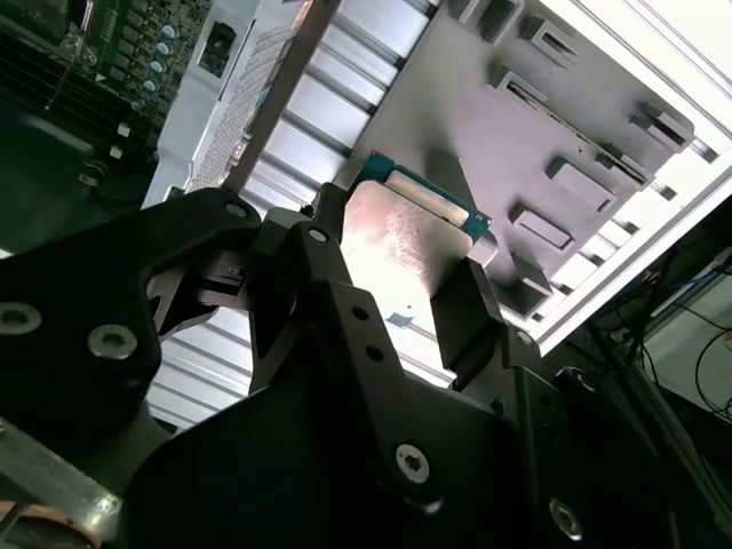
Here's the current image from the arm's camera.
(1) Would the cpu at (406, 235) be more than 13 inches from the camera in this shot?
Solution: No.
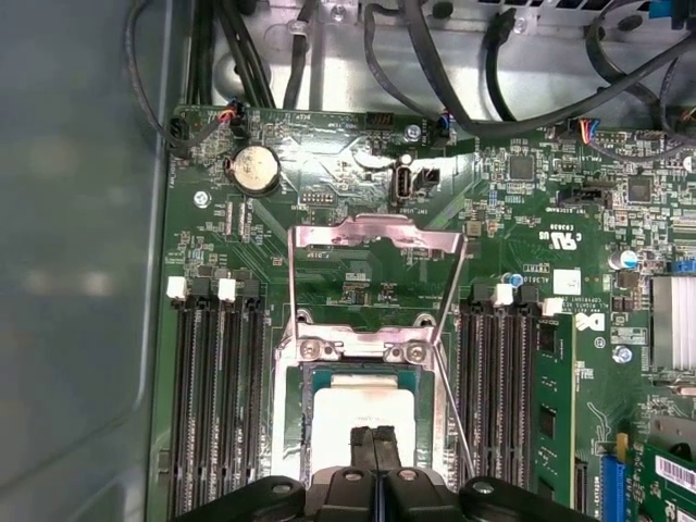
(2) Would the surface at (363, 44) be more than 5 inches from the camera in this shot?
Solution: Yes.
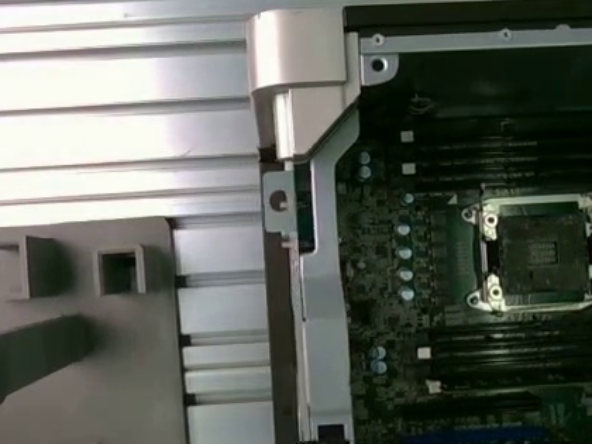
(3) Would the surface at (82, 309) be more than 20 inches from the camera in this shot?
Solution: No.
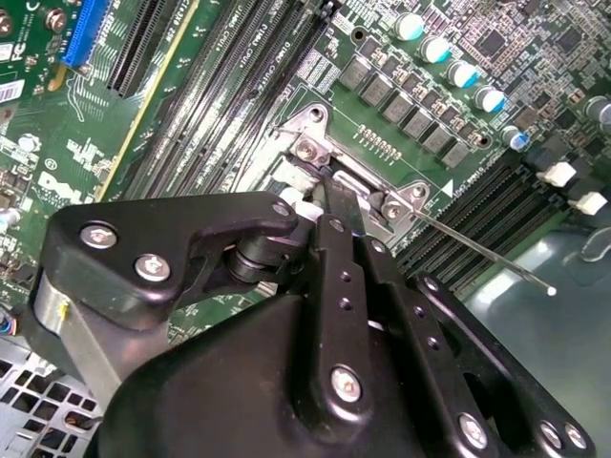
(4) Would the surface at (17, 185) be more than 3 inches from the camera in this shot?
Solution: Yes.
